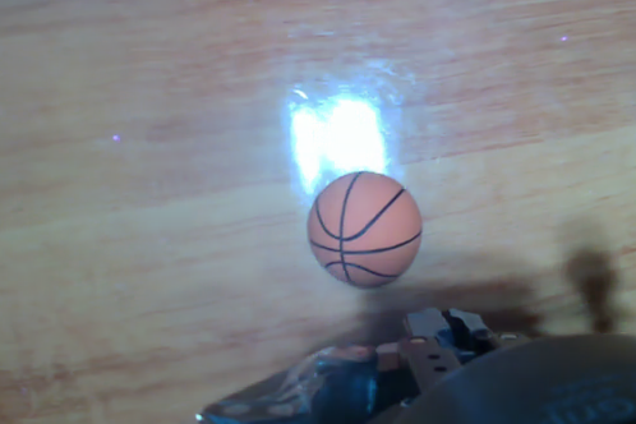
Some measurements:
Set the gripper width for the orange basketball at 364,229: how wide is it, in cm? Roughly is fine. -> 6cm
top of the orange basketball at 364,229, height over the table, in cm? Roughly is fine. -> 6cm
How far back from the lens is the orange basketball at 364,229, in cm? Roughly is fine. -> 28cm
